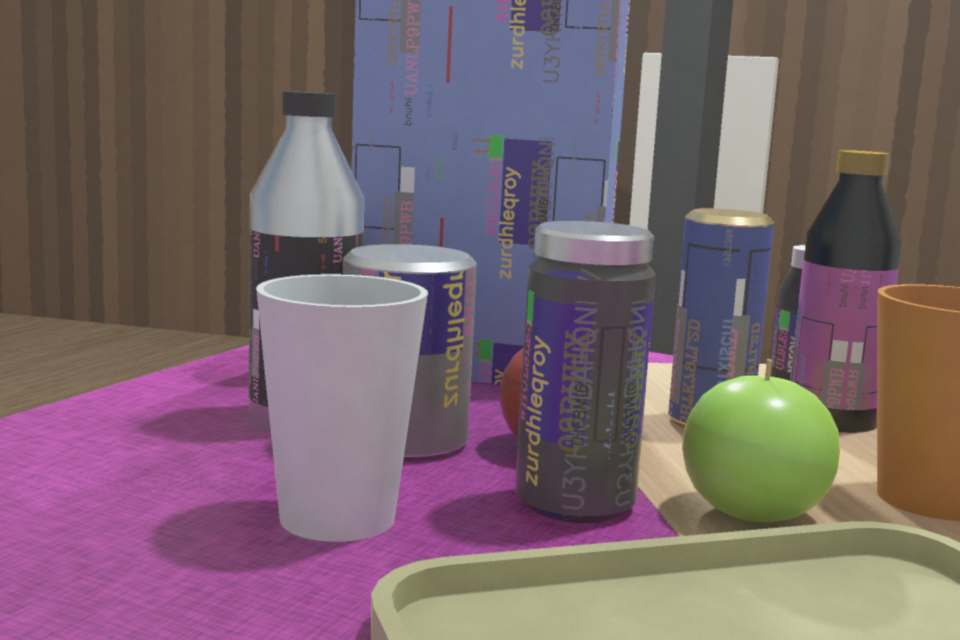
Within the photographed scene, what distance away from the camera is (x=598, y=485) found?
0.525 meters

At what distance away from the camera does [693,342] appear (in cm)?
67.5

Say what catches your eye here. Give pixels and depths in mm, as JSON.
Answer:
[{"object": "jar", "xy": [584, 370], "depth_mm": 513}, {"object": "cup", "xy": [339, 398], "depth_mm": 478}]

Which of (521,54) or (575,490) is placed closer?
(575,490)

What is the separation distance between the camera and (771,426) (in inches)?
20.24

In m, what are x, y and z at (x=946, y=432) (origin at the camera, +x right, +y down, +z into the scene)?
(0.230, 0.055, 0.548)

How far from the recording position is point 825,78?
3630 mm

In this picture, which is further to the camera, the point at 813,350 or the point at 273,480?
the point at 813,350

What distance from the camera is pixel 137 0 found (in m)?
4.057

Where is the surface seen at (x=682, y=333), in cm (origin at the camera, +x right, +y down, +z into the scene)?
(12.4, 0.8, 68.2)

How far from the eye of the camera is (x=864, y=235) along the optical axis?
676mm

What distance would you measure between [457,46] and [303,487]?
1.155 ft

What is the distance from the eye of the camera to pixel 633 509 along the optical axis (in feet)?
1.823

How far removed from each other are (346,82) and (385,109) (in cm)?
331.1

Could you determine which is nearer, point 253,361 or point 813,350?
point 253,361

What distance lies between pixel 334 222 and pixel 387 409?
0.168 meters

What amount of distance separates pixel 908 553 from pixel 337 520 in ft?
0.847

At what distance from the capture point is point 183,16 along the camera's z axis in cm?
403.3
